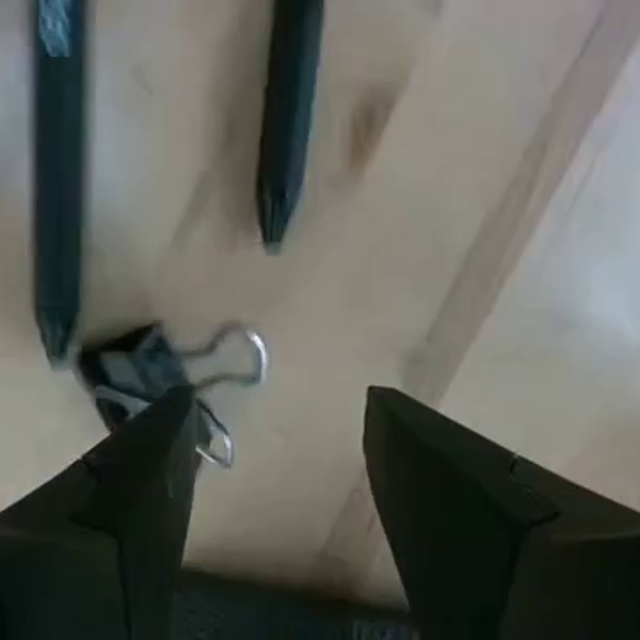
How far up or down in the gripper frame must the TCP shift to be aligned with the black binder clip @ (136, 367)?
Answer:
0.001 m up
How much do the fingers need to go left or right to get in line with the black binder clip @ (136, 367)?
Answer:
0.033 m to the left
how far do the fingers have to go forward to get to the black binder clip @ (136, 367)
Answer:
0.020 m
